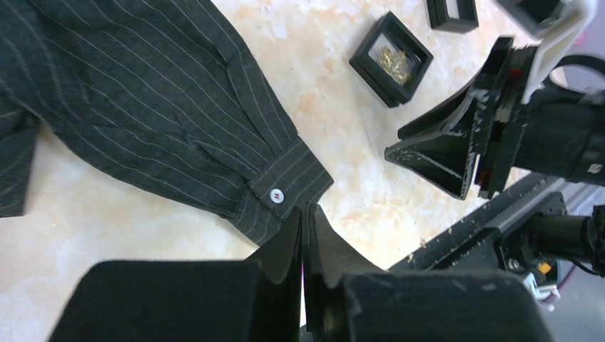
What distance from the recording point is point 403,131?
0.301 m

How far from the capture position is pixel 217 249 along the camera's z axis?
0.228 meters

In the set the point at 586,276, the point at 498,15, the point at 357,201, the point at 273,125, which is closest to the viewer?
the point at 273,125

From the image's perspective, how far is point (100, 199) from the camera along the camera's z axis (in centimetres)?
19.3

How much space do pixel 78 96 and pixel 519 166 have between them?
28.4 cm

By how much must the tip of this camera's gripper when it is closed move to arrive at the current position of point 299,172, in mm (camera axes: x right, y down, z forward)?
(-7, -19, 108)

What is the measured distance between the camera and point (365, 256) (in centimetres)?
29.6

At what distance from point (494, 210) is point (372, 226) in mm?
225

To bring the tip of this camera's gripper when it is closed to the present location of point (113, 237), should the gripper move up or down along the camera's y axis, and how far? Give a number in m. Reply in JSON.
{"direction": "down", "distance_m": 0.023}

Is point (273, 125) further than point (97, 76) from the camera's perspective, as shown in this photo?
Yes

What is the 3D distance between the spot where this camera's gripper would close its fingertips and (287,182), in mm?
102

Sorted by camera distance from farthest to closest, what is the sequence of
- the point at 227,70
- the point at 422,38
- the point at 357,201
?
the point at 422,38 > the point at 357,201 > the point at 227,70

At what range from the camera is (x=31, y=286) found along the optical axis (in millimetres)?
174

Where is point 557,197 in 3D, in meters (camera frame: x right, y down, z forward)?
(0.401, 0.042, 0.489)

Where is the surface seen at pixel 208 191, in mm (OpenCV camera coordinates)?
(-67, 14, 208)

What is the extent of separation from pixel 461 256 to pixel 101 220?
36.7 centimetres

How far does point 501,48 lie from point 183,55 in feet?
0.718

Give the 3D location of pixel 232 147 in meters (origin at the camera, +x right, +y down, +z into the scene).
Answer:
(-0.056, -0.017, 0.230)

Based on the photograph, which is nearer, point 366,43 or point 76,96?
point 76,96

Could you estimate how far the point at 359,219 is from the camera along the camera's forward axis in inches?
11.64

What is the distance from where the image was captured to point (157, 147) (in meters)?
0.203

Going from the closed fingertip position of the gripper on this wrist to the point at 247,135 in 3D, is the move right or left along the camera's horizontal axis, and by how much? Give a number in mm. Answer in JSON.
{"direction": "left", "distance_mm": 46}

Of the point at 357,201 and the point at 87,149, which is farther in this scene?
the point at 357,201

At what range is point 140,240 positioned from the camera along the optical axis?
20.3cm

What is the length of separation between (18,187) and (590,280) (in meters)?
0.772

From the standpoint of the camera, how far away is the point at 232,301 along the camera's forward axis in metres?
0.031

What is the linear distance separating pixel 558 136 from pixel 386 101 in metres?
0.161
